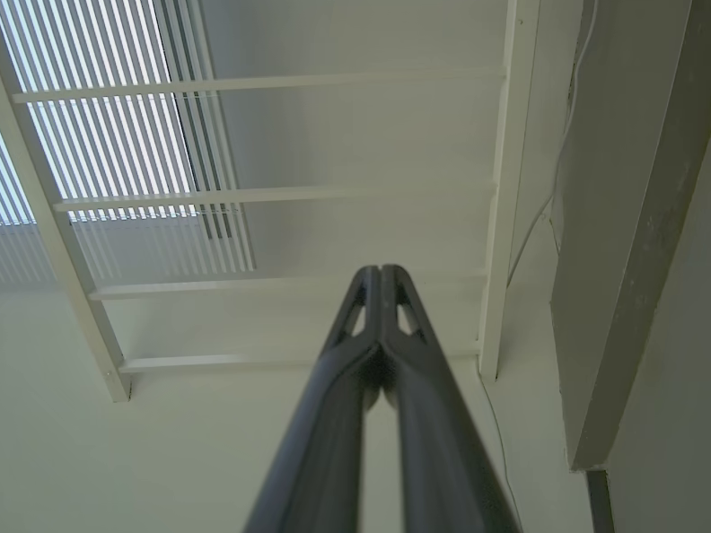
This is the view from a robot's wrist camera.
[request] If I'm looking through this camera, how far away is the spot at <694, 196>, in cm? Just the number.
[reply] 62.0
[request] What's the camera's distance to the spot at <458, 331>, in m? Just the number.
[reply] 1.009
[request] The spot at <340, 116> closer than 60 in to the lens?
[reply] yes
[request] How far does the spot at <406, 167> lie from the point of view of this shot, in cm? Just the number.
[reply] 101.5
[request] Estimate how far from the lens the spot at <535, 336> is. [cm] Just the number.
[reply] 102.5
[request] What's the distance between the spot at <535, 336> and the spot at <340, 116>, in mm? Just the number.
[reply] 679
